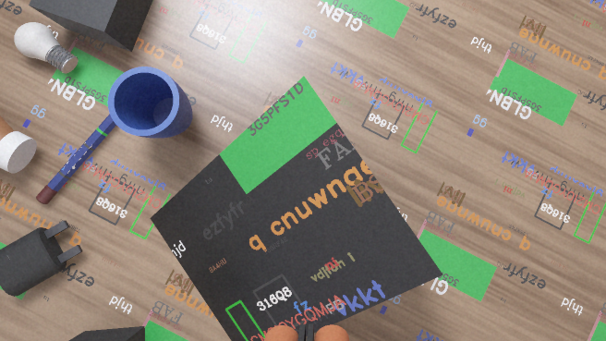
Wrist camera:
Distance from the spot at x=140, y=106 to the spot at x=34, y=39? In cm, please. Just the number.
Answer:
10.0
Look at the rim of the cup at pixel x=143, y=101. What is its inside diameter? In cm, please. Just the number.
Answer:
4.0
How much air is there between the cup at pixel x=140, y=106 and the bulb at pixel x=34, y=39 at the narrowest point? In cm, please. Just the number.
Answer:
6.7
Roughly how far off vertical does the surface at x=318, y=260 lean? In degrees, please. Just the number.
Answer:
48
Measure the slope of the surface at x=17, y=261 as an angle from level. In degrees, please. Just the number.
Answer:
0
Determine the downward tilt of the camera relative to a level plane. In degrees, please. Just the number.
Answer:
87
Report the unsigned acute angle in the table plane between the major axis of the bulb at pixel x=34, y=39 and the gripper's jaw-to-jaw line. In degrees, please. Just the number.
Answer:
35
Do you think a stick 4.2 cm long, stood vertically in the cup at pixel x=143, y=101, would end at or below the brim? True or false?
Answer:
True.
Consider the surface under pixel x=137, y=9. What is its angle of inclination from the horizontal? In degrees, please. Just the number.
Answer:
90
